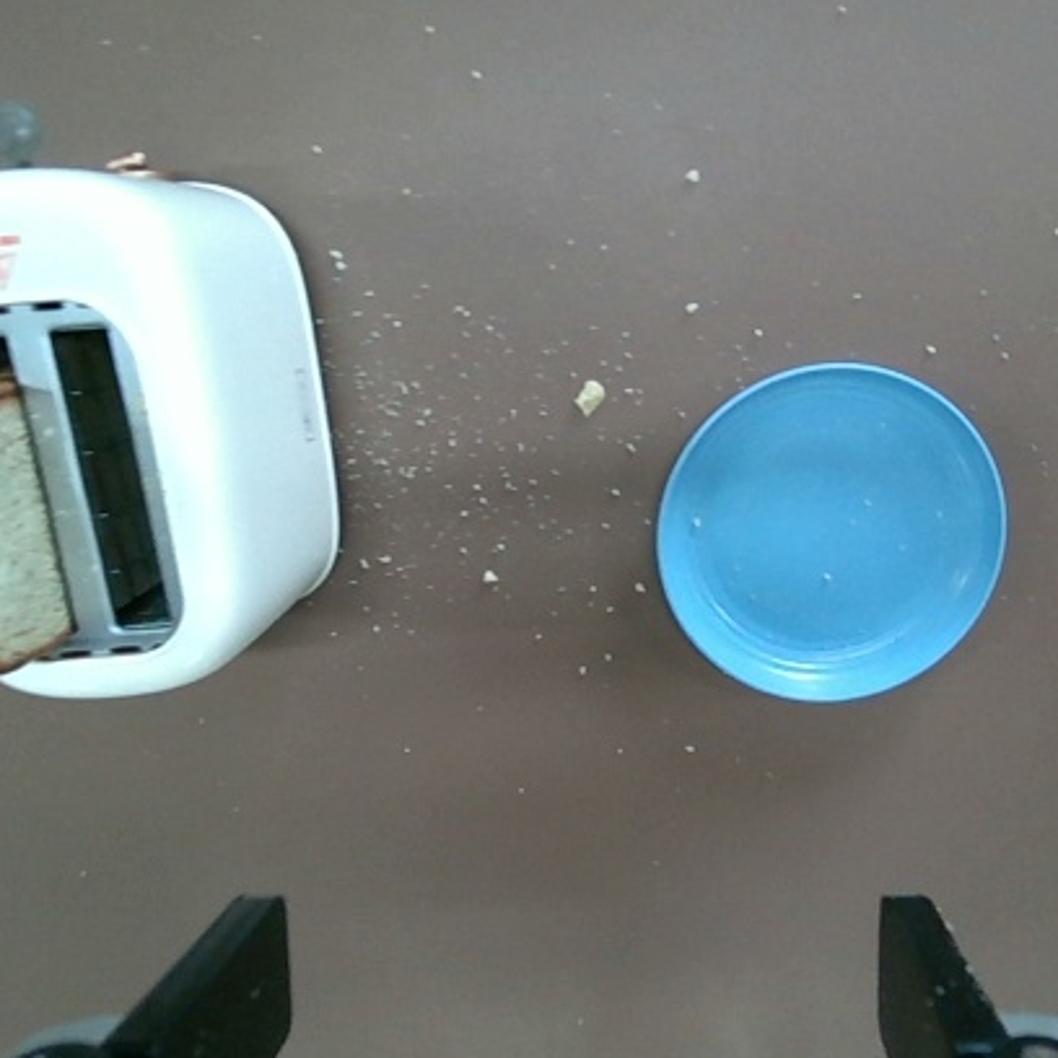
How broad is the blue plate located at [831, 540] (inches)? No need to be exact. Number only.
8
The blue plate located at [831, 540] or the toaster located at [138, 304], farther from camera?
blue plate
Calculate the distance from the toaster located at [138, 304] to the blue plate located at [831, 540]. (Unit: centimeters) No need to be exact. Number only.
37
